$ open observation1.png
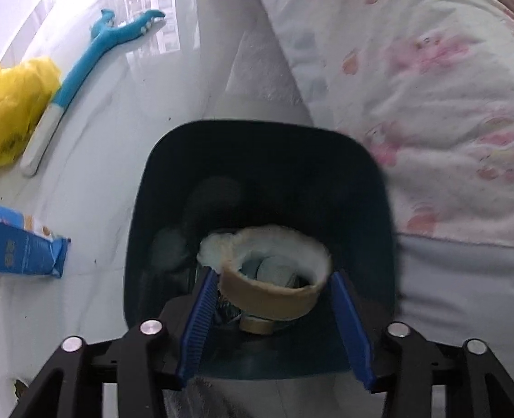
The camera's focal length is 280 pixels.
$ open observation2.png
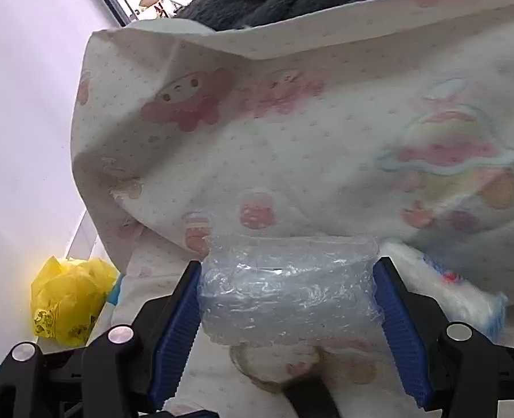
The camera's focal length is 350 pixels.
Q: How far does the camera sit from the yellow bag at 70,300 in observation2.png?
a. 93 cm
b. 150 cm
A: a
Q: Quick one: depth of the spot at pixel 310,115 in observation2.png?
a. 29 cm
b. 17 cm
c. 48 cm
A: b
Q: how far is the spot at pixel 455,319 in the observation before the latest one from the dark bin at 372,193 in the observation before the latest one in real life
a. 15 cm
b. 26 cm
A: a
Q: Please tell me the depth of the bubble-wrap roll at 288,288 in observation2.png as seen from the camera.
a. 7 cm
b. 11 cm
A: b
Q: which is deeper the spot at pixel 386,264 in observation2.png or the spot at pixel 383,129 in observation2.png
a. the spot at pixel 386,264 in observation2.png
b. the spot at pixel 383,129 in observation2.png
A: b
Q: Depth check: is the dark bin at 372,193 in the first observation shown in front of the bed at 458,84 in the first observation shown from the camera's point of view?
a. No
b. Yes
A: a
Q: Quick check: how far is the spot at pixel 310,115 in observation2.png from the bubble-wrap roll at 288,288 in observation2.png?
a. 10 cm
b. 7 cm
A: a
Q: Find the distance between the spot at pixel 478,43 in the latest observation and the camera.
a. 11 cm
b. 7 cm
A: a
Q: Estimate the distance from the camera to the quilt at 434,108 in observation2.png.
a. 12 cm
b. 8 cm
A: a
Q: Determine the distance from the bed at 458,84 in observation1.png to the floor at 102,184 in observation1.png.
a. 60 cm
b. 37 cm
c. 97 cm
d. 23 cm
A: a
